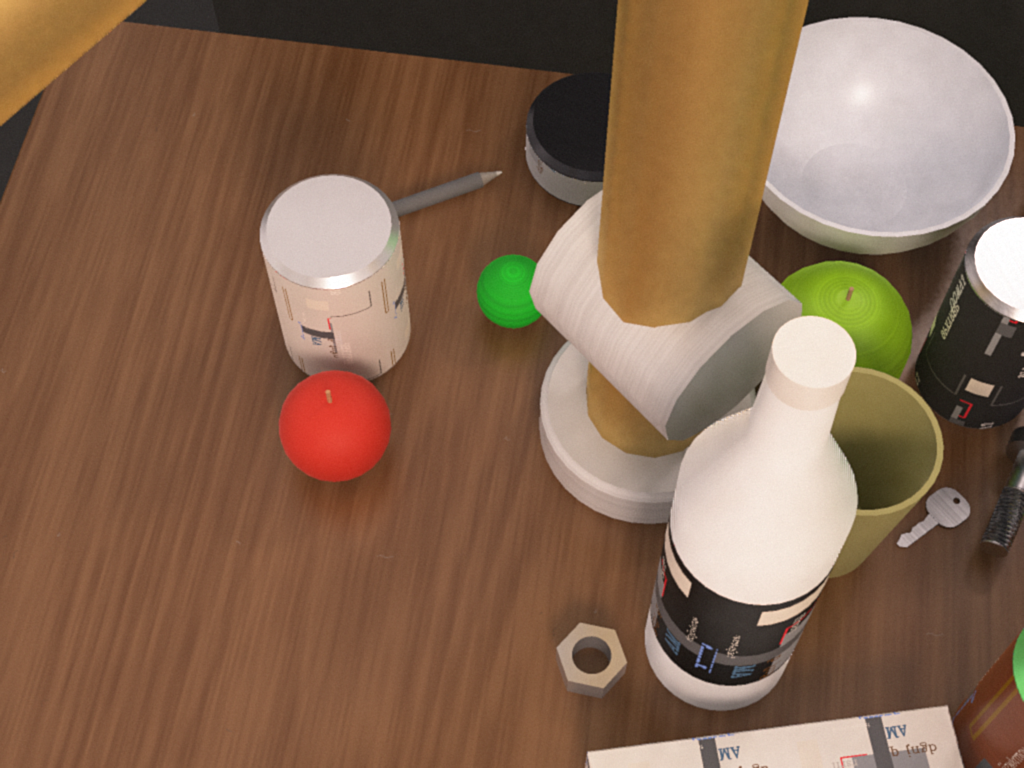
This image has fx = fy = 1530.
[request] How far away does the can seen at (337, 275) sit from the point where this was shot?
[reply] 79.4cm
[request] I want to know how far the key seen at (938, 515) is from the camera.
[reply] 84.5cm
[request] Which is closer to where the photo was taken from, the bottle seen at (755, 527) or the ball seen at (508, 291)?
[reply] the bottle
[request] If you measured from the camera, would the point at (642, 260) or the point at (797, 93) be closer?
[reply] the point at (642, 260)
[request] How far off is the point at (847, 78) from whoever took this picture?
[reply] 96.5cm
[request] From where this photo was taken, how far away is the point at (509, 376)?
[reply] 89.2cm
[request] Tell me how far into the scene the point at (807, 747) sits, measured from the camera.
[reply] 74.5cm
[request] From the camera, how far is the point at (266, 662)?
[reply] 80.7cm
